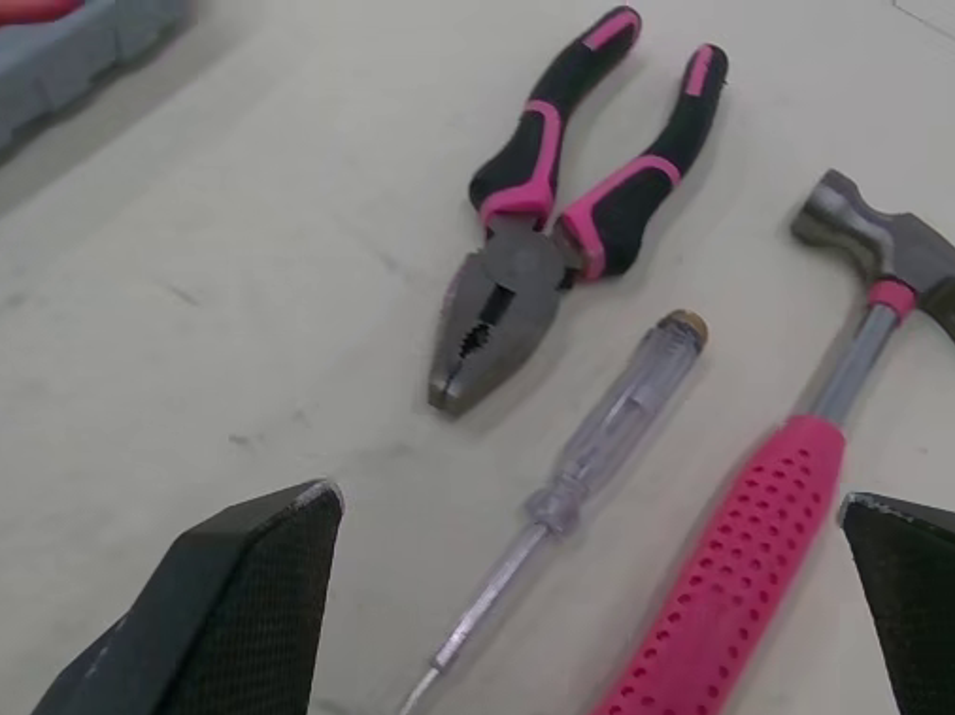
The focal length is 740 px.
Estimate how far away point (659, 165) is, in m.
0.210
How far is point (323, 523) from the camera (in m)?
0.097
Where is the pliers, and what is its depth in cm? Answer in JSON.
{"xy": [510, 283], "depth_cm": 18.4}
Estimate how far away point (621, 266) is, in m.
0.200
